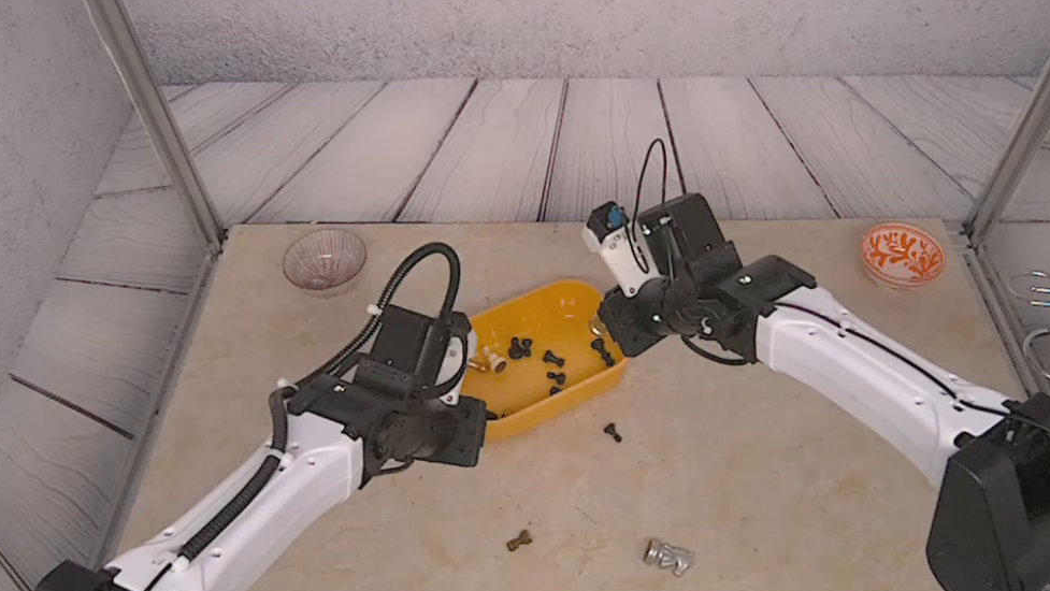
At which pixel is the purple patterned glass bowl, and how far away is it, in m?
(324, 258), 1.167 m
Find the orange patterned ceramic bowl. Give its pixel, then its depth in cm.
(903, 257), 116.3 cm
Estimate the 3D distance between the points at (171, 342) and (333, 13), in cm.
52.3
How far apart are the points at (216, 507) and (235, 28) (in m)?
0.725
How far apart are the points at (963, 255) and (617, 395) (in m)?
0.602
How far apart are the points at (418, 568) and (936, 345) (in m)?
0.734
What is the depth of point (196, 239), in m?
1.245
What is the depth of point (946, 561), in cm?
53.5
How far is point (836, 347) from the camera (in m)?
0.587
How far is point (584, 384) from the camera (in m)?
0.986
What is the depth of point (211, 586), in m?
0.459
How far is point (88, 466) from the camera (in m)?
0.952
